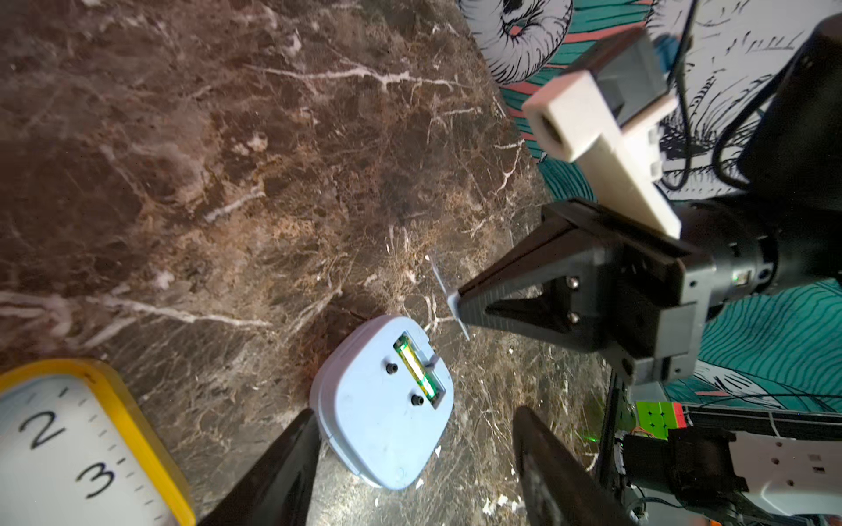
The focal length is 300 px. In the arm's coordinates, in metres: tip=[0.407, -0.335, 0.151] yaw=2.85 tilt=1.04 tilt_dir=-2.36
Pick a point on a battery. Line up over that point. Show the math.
Battery: pixel (417, 369)
Where the gripper would land: (284, 403)
Offset right in the image ≈ 0.077 m
Offset up in the image ≈ 0.020 m
Image right, in the arm's axes = (cos(yaw), sin(yaw)) = (cos(2.85), sin(2.85)) = (-0.958, 0.287)
Image up, in the arm's axes = (-sin(yaw), cos(yaw)) = (-0.287, -0.958)
Move = offset right · image right + offset up · image up = 0.077 · (-0.958, 0.287) + 0.020 · (-0.287, -0.958) = (-0.080, 0.003) m
Goal = tip + move = (0.407, -0.335) + (-0.080, 0.003) = (0.327, -0.332) m
Distance to move = √((-0.080)² + 0.003²) = 0.080 m
Lined up before the move (within 0.02 m)? 0.080 ≥ 0.02, so no
